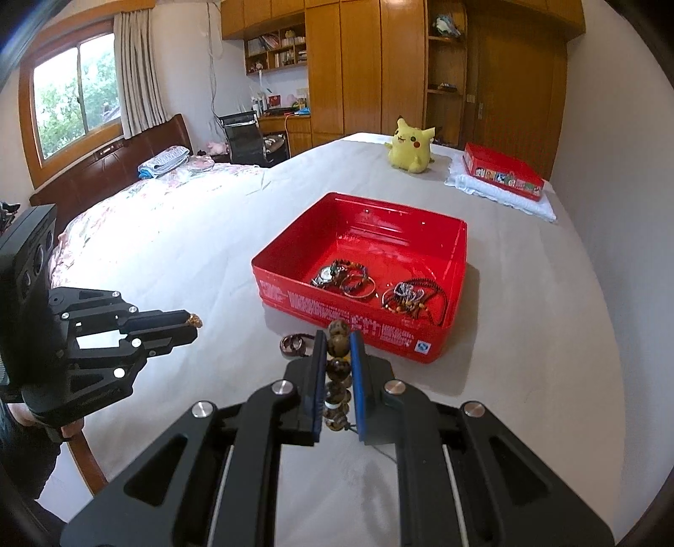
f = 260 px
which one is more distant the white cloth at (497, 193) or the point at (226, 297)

The white cloth at (497, 193).

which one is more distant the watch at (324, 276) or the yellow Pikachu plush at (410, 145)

The yellow Pikachu plush.

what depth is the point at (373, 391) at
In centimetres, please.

8.0 centimetres.

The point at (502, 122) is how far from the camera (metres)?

1.795 metres.

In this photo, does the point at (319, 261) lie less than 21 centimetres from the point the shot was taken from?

No.

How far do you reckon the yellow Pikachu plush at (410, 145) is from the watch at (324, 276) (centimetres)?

51.3 centimetres.

